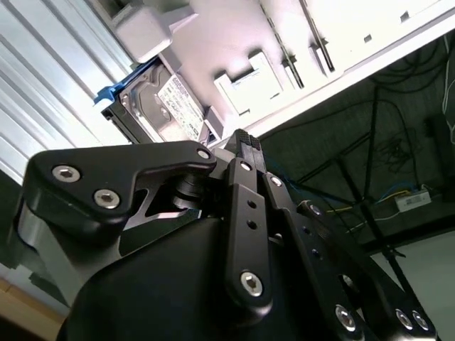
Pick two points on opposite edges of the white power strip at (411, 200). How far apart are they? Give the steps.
Real size ≈ 15.9 cm
Endpoints: (397, 205), (429, 196)
Size in pixels = √((429 - 397)² + (205 - 196)²) = 33 px
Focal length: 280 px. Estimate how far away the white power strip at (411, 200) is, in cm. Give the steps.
Distance from the camera = focal length × real size / size in pixels = 280 × 15.9 / 33 = 134.9 cm
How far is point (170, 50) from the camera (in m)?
0.320
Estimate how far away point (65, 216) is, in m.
0.068
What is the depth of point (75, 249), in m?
0.069
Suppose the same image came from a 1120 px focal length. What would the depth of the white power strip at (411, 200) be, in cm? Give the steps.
Distance from the camera = focal length × real size / size in pixels = 1120 × 15.9 / 33 = 539.6 cm
